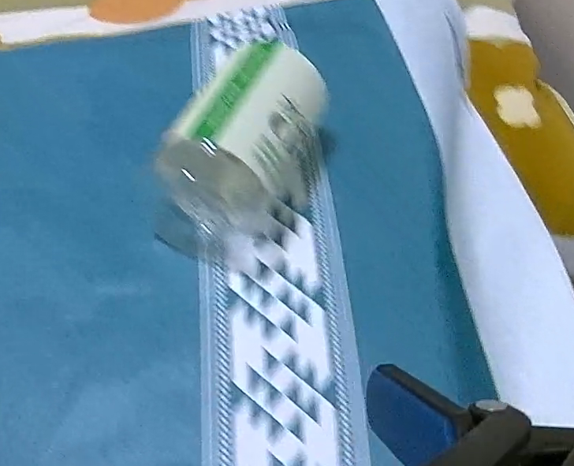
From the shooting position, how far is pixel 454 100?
30.5 cm

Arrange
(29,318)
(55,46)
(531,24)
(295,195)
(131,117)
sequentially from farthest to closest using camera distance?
(531,24)
(55,46)
(131,117)
(295,195)
(29,318)

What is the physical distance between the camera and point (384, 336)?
272 mm

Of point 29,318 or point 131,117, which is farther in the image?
point 131,117

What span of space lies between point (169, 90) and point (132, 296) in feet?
0.49

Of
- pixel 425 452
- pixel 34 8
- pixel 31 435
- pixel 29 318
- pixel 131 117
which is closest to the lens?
pixel 425 452

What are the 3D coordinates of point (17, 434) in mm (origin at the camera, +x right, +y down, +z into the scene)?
(-117, 92, 233)

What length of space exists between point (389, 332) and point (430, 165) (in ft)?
0.36

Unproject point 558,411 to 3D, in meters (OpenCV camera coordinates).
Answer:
(0.106, 0.066, 0.201)

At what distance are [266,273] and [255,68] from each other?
101mm

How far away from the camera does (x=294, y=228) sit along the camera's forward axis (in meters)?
0.31

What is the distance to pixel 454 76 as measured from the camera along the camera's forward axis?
0.31 meters

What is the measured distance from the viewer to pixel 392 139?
0.34 m

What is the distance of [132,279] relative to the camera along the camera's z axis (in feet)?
0.93

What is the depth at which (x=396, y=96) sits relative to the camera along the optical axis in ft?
1.20

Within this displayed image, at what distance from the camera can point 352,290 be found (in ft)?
0.94

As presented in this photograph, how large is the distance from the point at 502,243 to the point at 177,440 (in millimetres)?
164

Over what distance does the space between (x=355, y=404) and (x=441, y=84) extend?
0.20 m

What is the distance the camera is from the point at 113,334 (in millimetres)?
266

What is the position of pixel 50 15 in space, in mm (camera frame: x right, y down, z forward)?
(-307, -295, 703)

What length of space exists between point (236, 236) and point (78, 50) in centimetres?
19.8

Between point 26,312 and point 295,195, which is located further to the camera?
point 295,195

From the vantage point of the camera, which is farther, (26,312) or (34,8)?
(34,8)
